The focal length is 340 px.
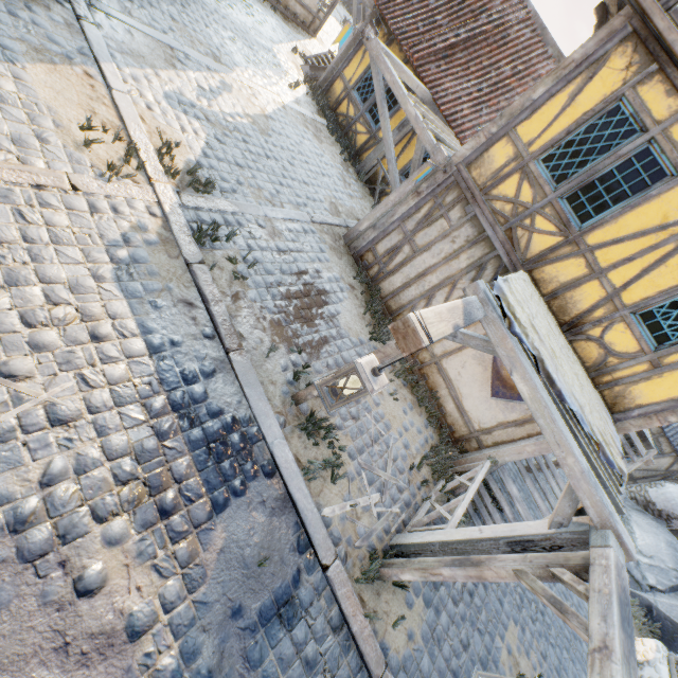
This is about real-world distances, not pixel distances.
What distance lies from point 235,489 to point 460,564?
2.80 m

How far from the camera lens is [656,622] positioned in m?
11.1

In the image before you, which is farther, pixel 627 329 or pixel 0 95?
pixel 627 329

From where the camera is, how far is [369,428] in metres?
6.12

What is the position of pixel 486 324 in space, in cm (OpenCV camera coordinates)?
(167, -16, 382)

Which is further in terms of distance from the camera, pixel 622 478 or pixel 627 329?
pixel 627 329

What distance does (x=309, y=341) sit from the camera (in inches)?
237

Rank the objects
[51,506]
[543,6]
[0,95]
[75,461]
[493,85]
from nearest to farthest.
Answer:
[51,506] < [75,461] < [0,95] < [493,85] < [543,6]

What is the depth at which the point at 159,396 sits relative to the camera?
153 inches

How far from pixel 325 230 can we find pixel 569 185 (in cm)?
482

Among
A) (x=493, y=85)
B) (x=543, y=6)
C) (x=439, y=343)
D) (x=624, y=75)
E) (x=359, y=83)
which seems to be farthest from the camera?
(x=543, y=6)

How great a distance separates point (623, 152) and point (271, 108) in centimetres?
782

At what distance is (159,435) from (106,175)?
3.65 m

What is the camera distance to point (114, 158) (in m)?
4.87

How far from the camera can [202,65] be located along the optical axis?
751cm

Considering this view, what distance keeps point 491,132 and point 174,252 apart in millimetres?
5879

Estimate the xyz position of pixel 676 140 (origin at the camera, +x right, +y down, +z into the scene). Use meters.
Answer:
(4.82, -2.84, 4.84)

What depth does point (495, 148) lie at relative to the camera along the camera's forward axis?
6.18 meters

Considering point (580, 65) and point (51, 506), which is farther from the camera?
point (580, 65)

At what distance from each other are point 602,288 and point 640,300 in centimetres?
53

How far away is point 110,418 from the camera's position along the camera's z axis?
3471mm

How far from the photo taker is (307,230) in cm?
755

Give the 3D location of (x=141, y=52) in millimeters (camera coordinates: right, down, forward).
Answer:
(-3654, -5300, 6270)
